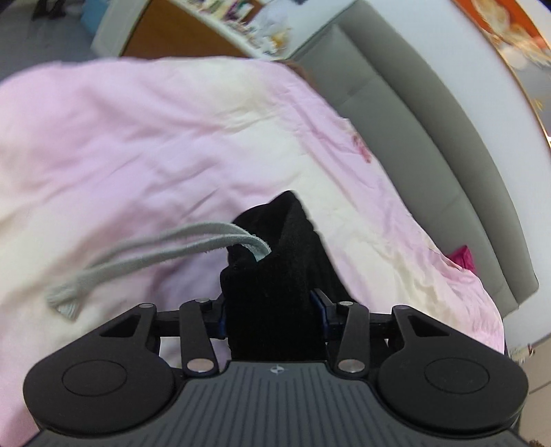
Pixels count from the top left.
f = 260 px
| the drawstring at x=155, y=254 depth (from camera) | 19.6 cm |
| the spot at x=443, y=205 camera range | 94.2 cm |
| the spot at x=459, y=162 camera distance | 89.0 cm |
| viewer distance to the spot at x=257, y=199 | 33.1 cm |
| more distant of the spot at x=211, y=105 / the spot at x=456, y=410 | the spot at x=211, y=105 |
